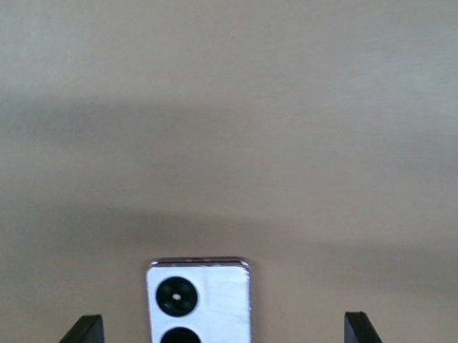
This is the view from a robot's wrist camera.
I'm aiming for the phone: left or right from here?
Answer:
The phone? left.
How far does the hand need to go straight ahead to be even with the phone?
Answer:
The phone: 0.124 metres.
